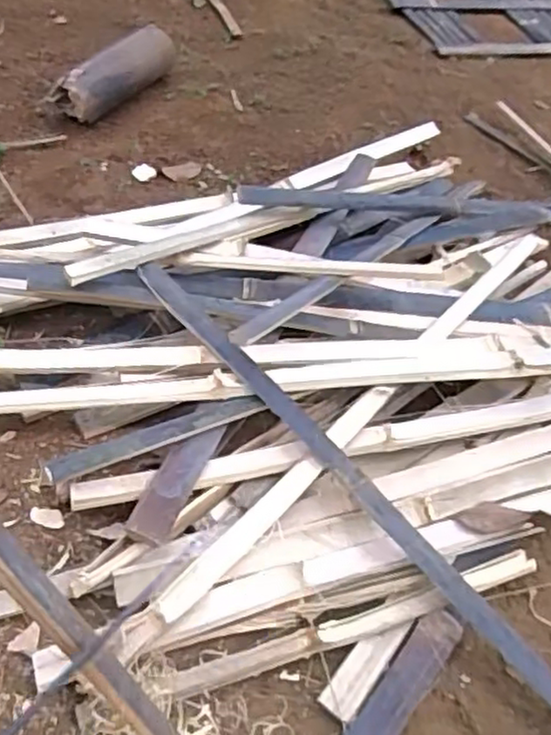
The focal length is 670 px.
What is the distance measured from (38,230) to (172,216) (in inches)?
9.32

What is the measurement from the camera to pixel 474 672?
2.620 ft

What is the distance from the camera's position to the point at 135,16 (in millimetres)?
1639

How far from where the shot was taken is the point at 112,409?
0.87 m

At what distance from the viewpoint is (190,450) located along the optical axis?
2.610ft

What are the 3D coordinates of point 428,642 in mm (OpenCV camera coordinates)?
(152, 286, 779)

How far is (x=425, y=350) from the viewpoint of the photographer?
927 mm

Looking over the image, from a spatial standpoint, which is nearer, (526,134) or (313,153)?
(313,153)

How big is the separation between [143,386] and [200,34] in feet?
3.95

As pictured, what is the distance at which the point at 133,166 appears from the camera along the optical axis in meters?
1.26

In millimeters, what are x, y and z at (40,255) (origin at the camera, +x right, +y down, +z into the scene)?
(-358, -172, 959)

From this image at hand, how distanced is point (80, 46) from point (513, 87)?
113.8 centimetres

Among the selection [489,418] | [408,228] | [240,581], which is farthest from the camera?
[408,228]

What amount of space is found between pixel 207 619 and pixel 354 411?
12.31 inches

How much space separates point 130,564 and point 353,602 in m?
0.25

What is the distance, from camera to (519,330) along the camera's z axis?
1.01 meters

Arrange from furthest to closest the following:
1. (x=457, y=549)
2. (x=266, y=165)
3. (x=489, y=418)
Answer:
(x=266, y=165) → (x=489, y=418) → (x=457, y=549)

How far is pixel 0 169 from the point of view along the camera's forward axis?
1174 millimetres

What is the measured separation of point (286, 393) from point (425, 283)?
36.5cm

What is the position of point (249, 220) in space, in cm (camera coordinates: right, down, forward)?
(-4.8, -23.4, 104.0)

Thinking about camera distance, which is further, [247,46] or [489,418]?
[247,46]

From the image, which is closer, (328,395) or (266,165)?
(328,395)

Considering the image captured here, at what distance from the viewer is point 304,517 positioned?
816mm
